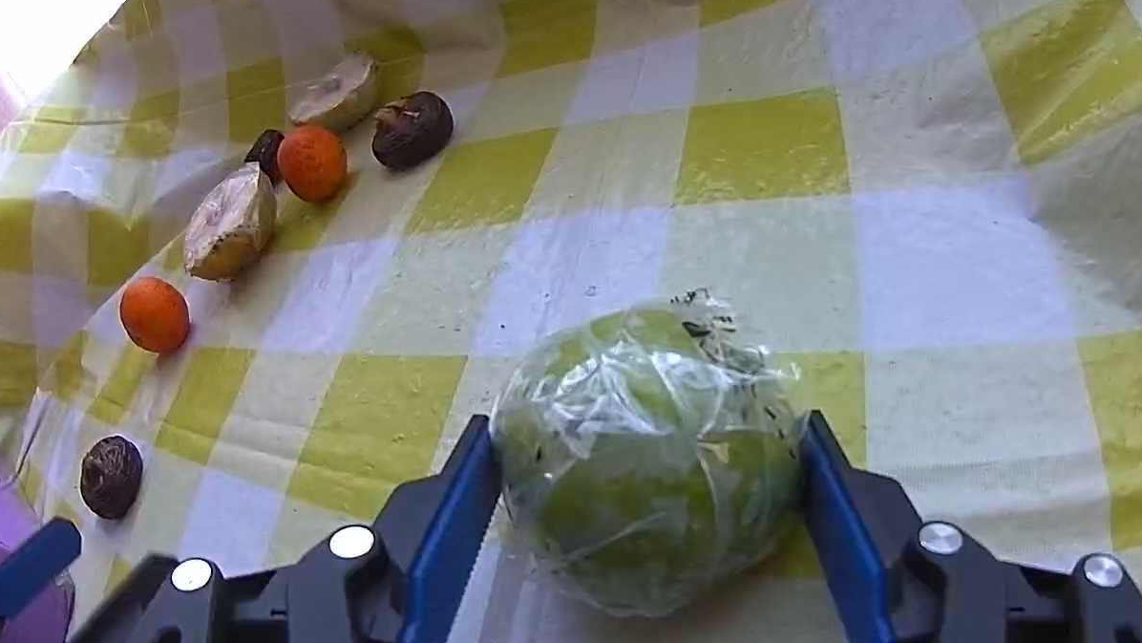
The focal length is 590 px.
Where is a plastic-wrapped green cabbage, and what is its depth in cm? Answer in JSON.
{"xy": [643, 434], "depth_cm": 9.1}
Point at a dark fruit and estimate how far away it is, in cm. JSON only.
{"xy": [414, 127], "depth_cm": 25.0}
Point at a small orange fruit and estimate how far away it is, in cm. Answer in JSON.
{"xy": [314, 161], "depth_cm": 25.0}
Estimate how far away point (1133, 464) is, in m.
0.095
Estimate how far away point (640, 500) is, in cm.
8.9
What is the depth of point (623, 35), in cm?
27.3
